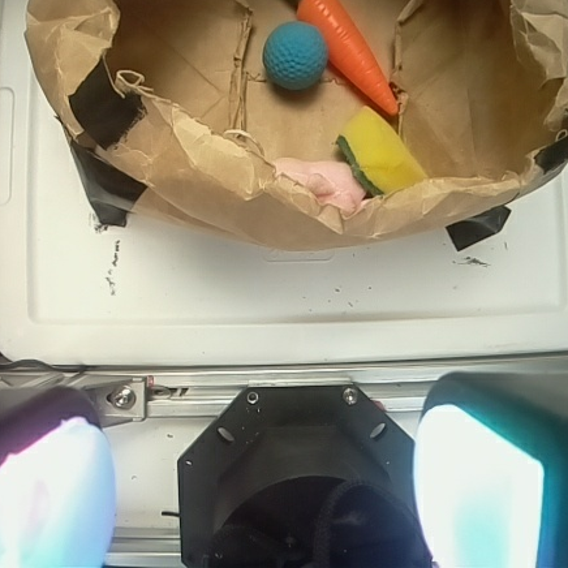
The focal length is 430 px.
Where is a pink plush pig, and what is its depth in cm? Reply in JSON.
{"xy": [322, 180], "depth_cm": 24.7}
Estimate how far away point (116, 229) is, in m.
0.284
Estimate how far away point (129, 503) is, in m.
0.276
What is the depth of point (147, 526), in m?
0.275
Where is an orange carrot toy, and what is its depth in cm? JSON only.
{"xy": [345, 38], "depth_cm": 27.1}
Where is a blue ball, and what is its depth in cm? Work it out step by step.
Pixel: (296, 56)
Opposite edges: (295, 21), (295, 90)
Apparent size = 90 − 21 = 69 px
True size ≈ 4.1 cm
Depth = focal length × true size / apparent size = 430 × 4.1 / 69 = 25.6 cm
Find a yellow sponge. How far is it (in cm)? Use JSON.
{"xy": [383, 155], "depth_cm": 24.7}
